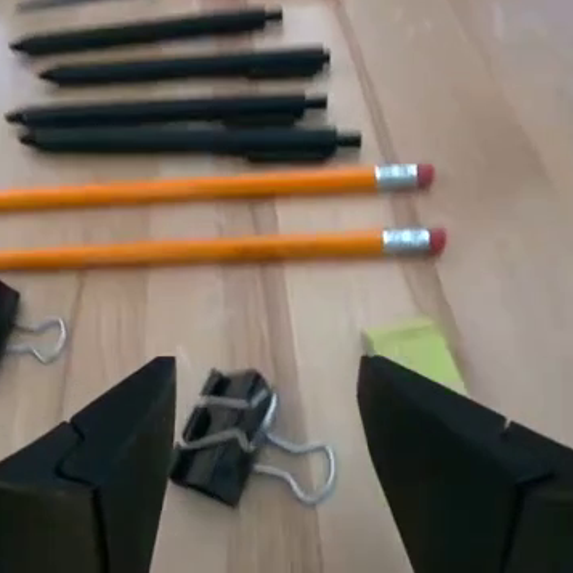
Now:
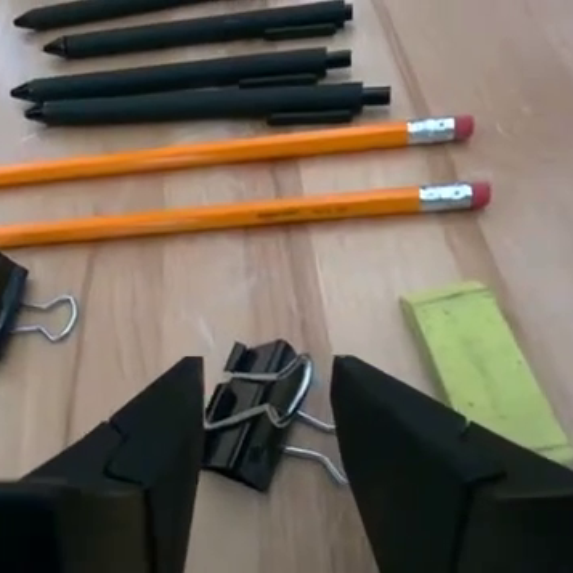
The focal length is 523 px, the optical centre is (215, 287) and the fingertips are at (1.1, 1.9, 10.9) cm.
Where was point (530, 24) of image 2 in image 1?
[489, 80]
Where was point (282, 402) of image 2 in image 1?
[251, 427]
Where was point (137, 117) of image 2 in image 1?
[126, 149]
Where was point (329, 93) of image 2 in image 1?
[305, 136]
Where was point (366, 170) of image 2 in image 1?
[336, 211]
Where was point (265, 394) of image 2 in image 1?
[237, 418]
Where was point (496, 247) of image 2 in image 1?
[449, 291]
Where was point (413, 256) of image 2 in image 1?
[375, 295]
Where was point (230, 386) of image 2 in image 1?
[206, 409]
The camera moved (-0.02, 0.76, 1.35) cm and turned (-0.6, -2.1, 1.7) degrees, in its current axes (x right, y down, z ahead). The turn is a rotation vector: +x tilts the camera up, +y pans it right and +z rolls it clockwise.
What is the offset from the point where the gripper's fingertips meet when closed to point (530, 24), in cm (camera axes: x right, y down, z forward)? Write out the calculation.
Match in image 1: (489, 80)
Lens distortion: small
Without the rotation = (489, 80) rotated by (0.6, 2.1, -1.7) degrees = (509, 61)
Parallax in y = 61 - 24 = 37 px
Pixels from centre = 61 - 287 = -226 px
Depth = (focal length * move down - pixels from centre * move ahead) / parallax = (523 * 0.76 - (-226) * 1.35) / 37 = (397.48 - (-305.1)) / 37 = 702.58 / 37 = 19.0 cm
Right of the camera: about 11.6 cm
Down from the camera: about -9.7 cm
Offset = (right, down, depth) - fingertips = (11.6, -9.7, 19.0) - (1.1, 1.9, 10.9) = (10.5, -11.6, 8.1) cm
Would the fingertips close on that exact spot? no
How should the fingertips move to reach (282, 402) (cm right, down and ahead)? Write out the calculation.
Match in image 1: (251, 427)
Lens distortion: small
Without the rotation = (251, 427) rotated by (0.6, 2.1, -1.7) degrees = (274, 420)
Parallax in y = 420 - 402 = 18 px
Pixels from centre = 420 - 287 = 133 px
Depth = (focal length * move down - pixels from centre * move ahead) / parallax = (523 * 0.76 - 133 * 1.35) / 18 = (397.48 - 179.55) / 18 = 217.93 / 18 = 12.1 cm
Right of the camera = (x - centre x) * depth / focal length = (282 - 215) * 12.1 / 523 = 1.6 cm
Down from the camera = (y - centre y) * depth / focal length = (402 - 287) * 12.1 / 523 = 2.7 cm
Offset = (right, down, depth) - fingertips = (1.6, 2.7, 12.1) - (1.1, 1.9, 10.9) = (0.5, 0.8, 1.2) cm
Would the fingertips close on that exact spot? maybe
